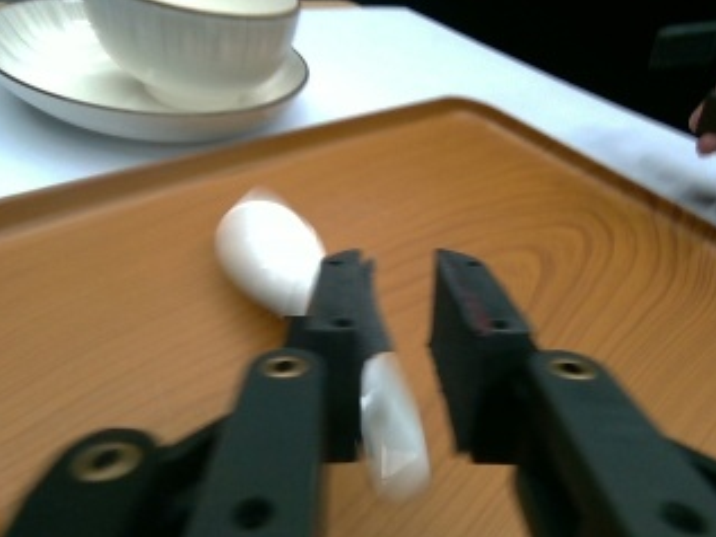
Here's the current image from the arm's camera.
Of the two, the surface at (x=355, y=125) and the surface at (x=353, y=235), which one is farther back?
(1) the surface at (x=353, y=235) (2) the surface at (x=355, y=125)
(2)
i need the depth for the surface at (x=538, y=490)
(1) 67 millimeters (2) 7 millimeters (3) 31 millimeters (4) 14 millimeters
(1)
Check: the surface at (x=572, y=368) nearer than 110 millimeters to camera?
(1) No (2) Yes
(2)
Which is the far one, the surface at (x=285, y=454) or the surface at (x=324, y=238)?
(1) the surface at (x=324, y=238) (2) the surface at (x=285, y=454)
(1)
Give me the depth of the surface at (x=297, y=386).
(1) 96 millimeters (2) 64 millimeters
(2)
